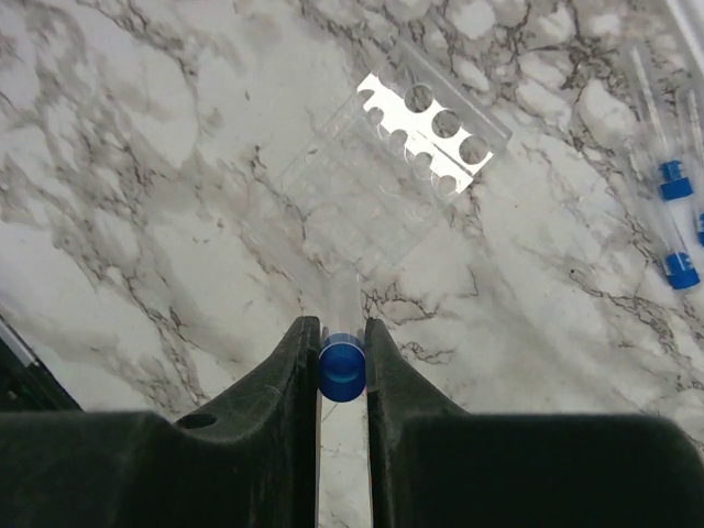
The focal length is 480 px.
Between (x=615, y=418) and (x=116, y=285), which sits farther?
(x=116, y=285)

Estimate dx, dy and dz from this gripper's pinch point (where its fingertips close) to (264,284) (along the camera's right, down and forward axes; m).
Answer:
(-0.052, -0.007, 0.150)

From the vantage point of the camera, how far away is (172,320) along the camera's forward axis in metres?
0.316

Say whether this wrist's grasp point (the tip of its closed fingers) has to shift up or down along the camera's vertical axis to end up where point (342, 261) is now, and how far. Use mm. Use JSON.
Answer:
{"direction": "up", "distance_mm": 21}

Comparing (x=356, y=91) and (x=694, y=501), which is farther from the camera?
(x=356, y=91)

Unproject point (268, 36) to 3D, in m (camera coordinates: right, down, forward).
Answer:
(-0.050, -0.138, 0.290)

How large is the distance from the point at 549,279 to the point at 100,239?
0.943ft

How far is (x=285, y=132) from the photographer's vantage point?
0.291 m

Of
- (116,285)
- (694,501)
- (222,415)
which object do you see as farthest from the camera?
(116,285)

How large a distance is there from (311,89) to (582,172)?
0.529 ft

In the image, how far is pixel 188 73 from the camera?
30.3 centimetres

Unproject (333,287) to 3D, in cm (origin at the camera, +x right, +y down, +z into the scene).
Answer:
(-1.1, 1.4, 28.6)

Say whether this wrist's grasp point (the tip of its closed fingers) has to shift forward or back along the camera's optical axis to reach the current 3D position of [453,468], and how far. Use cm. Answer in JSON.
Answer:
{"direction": "back", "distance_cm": 11.8}

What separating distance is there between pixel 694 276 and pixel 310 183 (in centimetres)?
21.2

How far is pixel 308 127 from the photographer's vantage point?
0.944 feet

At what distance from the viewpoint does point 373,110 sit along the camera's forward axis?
278 millimetres

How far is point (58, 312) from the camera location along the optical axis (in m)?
0.336

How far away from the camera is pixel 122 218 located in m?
0.320

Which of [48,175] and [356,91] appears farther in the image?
[48,175]

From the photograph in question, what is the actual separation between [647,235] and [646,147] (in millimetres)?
46

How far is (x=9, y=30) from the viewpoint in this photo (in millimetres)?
332

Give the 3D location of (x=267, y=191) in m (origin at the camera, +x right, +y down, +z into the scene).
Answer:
(-0.052, -0.044, 0.296)

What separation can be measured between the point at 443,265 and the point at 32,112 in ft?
0.982

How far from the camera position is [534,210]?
0.857 ft

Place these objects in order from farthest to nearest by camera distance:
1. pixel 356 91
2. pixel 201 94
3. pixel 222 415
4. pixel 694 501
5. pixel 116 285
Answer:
1. pixel 116 285
2. pixel 201 94
3. pixel 356 91
4. pixel 222 415
5. pixel 694 501

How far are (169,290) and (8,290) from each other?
131 mm

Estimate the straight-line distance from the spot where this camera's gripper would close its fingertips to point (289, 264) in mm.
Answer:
151
